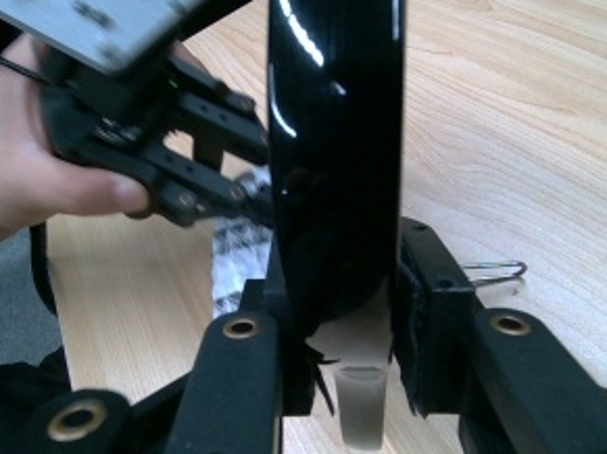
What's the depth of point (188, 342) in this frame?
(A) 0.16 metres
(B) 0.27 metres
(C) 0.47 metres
B
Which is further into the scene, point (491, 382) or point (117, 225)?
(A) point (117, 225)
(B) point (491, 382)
A
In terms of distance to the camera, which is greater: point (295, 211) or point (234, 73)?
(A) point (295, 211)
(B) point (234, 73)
B
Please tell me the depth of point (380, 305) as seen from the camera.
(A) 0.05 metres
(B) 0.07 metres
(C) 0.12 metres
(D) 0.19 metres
B
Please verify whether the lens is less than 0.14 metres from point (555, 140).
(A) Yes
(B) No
B
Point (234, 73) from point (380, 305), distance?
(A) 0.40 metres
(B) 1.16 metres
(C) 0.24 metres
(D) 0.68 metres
A
